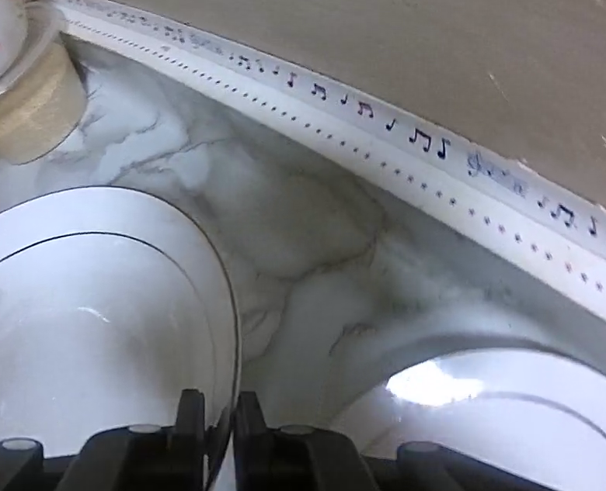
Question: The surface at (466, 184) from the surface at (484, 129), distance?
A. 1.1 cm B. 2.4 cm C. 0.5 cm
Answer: B. 2.4 cm

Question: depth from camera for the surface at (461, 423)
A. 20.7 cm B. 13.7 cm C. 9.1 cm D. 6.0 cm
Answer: A. 20.7 cm

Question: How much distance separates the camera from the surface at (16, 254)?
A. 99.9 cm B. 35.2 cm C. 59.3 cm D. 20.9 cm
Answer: D. 20.9 cm

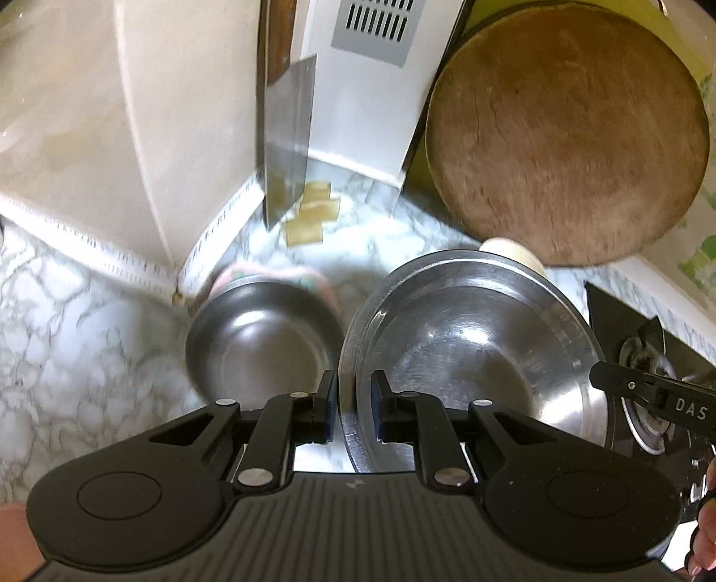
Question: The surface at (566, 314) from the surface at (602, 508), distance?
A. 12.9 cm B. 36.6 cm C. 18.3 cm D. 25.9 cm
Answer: C. 18.3 cm

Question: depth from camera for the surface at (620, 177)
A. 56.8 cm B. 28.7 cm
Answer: B. 28.7 cm

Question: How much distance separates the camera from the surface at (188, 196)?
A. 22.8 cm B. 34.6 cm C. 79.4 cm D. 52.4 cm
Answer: A. 22.8 cm

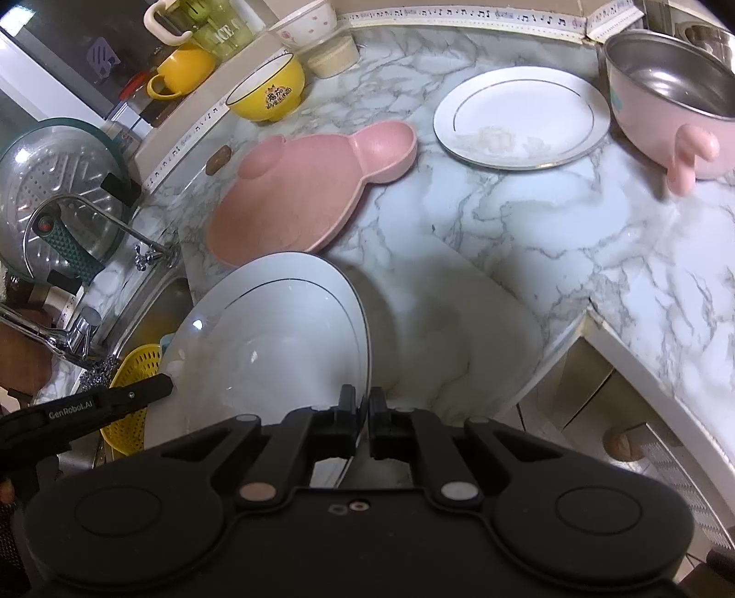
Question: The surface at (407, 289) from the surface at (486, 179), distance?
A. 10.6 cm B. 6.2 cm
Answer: A. 10.6 cm

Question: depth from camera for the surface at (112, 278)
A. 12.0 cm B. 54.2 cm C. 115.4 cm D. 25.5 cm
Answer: B. 54.2 cm

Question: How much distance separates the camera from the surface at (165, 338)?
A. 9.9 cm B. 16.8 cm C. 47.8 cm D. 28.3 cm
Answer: C. 47.8 cm

